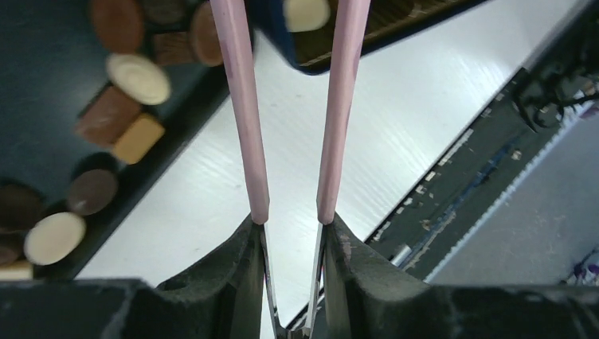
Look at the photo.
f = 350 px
Operator: how far away is the dark tray at <3, 81> from the camera in this shot
Robot: 19.0 centimetres.
Operator: Range to point <417, 158>?
Robot: 33.4 centimetres.
Operator: Distance of point <292, 261> from the lens?
Robot: 33.0 centimetres.
